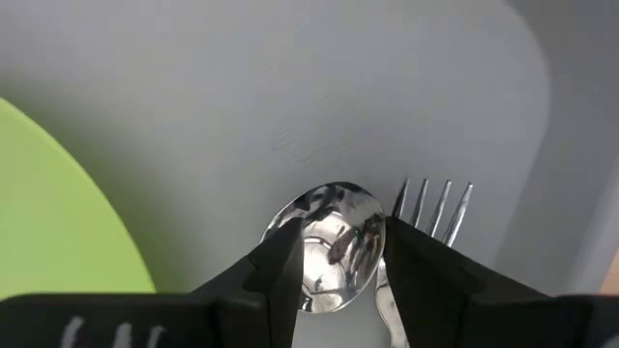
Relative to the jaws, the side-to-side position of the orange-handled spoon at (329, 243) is 0.4 cm left.
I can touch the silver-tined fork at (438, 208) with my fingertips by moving 3.7 cm right, 0.3 cm up and 0.9 cm forward.
